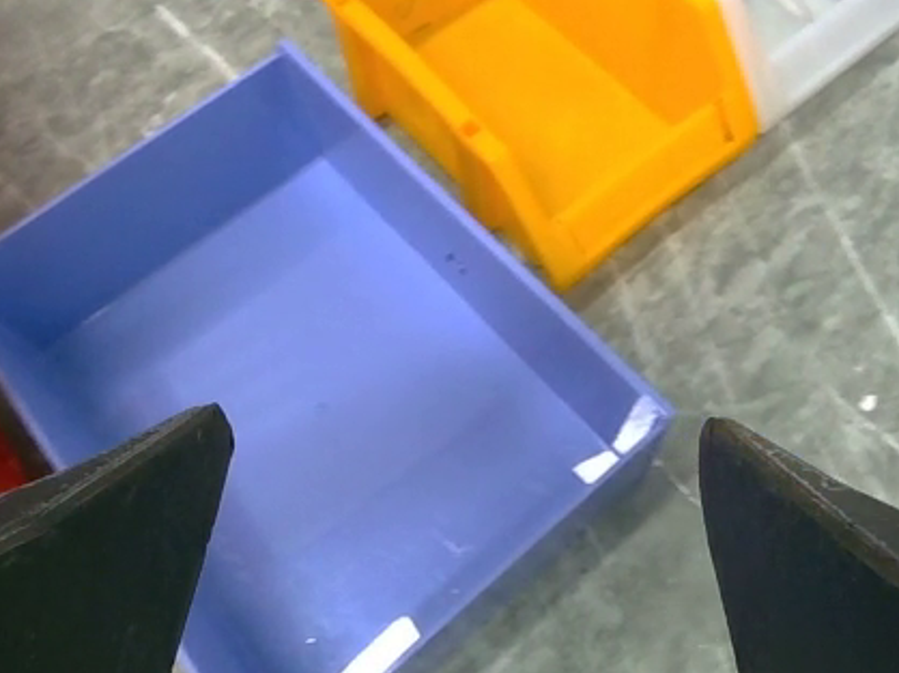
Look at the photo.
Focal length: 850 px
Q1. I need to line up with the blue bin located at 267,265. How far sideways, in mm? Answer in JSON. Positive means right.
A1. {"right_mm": -100}

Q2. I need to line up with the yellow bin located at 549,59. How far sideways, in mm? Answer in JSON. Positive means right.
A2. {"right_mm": 31}

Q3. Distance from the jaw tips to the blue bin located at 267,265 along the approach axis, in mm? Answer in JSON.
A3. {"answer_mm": 189}

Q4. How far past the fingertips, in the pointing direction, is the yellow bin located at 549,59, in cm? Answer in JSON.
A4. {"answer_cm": 30.2}

